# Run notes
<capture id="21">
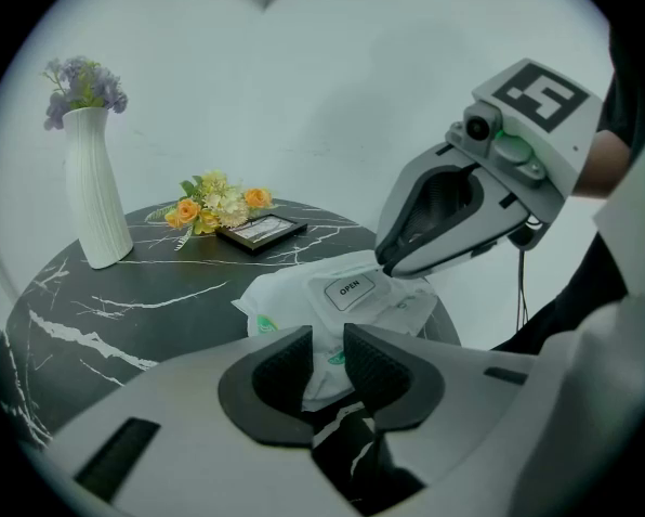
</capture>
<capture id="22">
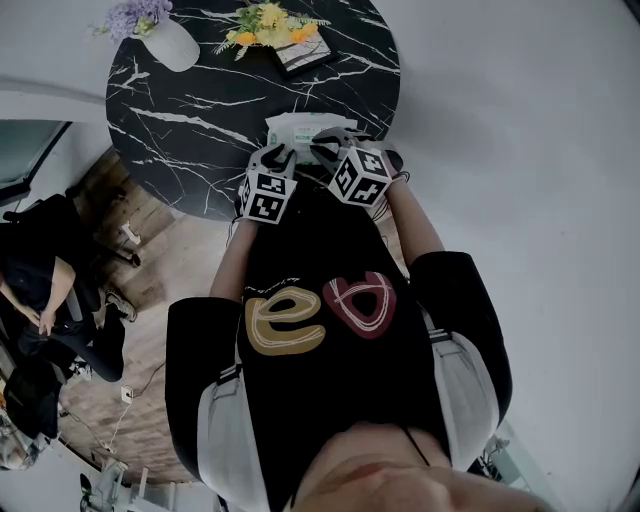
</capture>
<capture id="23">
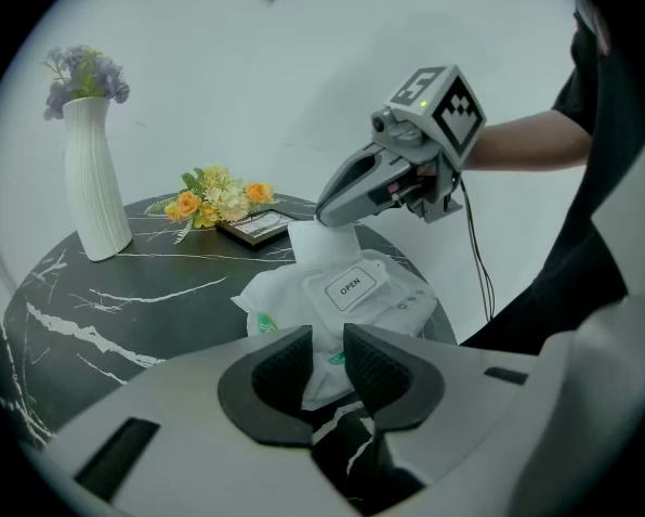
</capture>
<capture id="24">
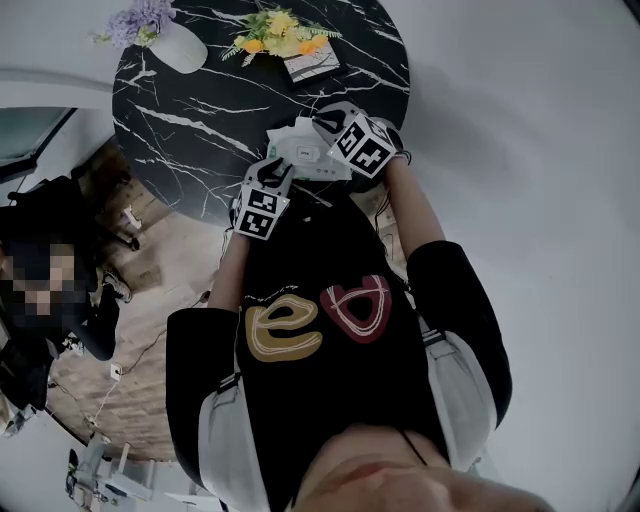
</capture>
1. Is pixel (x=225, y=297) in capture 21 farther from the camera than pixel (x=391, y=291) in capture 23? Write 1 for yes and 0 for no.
1
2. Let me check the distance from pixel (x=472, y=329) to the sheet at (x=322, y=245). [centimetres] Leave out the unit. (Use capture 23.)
64.8
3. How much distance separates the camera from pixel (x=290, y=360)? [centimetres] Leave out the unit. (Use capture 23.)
8.3
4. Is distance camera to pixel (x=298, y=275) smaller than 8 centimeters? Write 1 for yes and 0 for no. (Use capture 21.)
0
